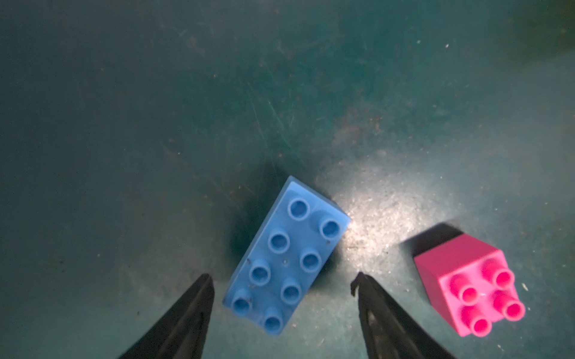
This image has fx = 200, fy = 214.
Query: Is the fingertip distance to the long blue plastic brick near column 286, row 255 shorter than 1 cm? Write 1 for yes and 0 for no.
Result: 0
